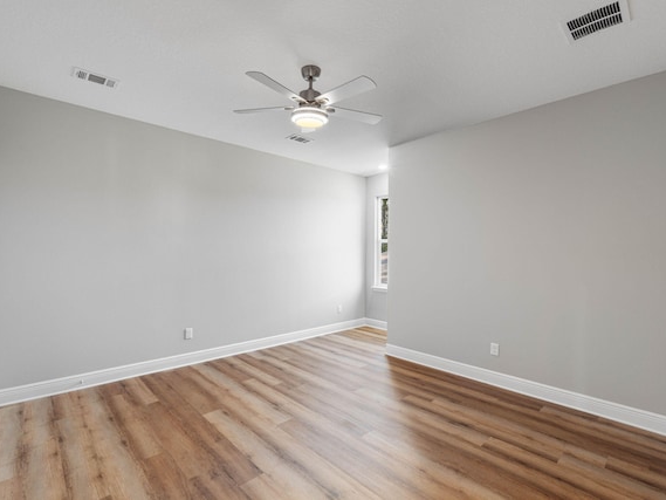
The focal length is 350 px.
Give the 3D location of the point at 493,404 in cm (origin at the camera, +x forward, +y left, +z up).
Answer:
(317, -146, -141)

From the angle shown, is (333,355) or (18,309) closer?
(18,309)

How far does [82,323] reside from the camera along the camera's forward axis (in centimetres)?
350

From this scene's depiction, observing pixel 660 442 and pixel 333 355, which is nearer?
pixel 660 442

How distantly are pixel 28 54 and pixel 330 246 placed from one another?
4277mm

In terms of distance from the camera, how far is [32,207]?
127 inches

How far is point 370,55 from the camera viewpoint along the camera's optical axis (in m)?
2.55

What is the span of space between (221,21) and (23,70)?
1893 millimetres

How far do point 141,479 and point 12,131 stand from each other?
10.5 ft

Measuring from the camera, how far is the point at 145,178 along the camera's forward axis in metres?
3.92

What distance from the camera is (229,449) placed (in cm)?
244

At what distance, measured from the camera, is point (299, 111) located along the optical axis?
2571 millimetres

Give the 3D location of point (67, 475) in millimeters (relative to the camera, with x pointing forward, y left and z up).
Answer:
(2141, 1649, -1402)

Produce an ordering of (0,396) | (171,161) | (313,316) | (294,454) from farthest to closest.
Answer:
(313,316), (171,161), (0,396), (294,454)

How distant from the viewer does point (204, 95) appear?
3219 mm

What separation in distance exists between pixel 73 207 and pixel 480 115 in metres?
4.25

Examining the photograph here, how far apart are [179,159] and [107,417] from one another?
2814 mm

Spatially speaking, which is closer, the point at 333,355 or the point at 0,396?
the point at 0,396

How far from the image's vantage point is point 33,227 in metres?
3.24

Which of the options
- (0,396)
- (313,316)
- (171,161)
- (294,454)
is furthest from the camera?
(313,316)

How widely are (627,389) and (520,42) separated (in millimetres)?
2811

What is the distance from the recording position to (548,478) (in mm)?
2134

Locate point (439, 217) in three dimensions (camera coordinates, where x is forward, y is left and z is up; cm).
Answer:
(414, -127, 39)
